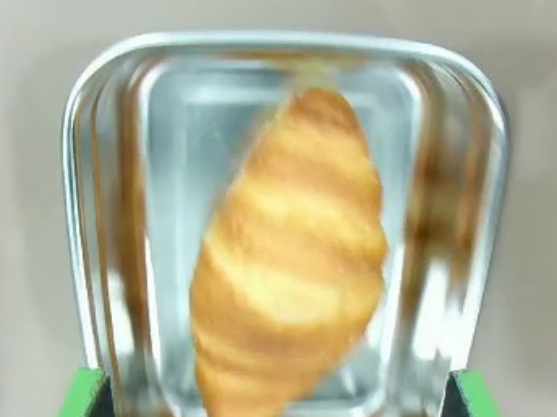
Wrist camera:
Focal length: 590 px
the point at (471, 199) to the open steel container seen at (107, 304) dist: 4.9 inches
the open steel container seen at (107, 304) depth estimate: 7.5 inches
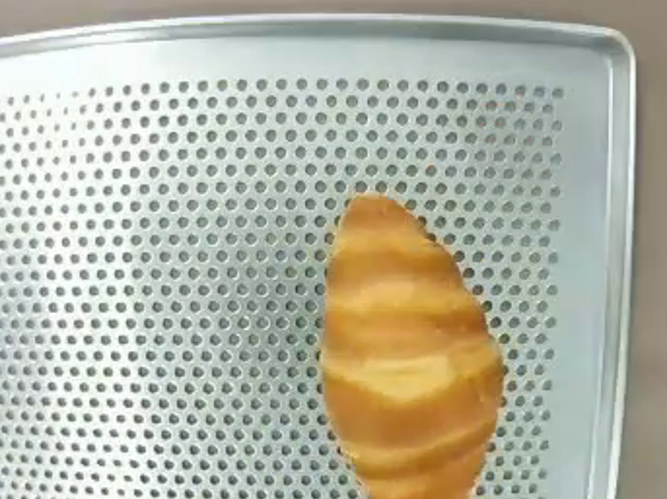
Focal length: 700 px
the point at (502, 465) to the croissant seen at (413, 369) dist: 3.4 inches
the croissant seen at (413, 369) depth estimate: 9.5 inches
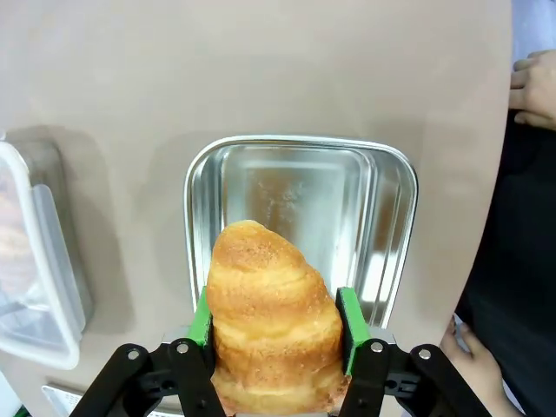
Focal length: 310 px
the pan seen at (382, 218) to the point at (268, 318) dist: 5.2 inches
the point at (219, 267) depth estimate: 4.4 inches
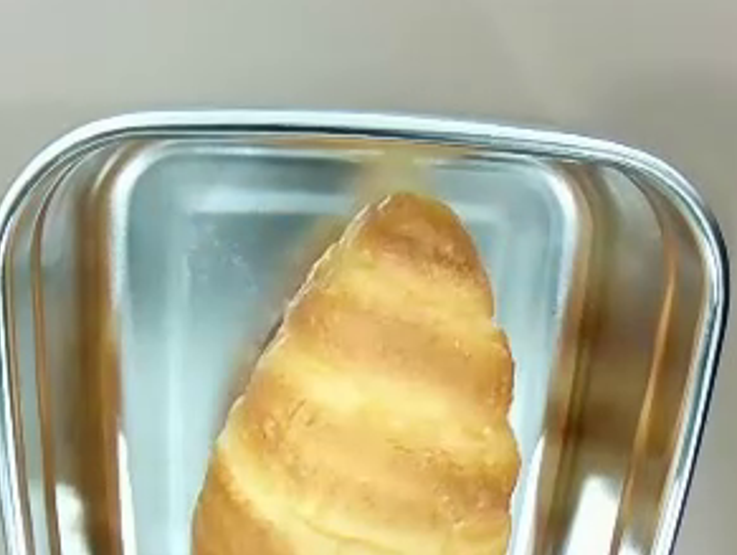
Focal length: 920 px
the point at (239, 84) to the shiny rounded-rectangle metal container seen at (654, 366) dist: 4.0 inches
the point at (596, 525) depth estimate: 7.7 inches
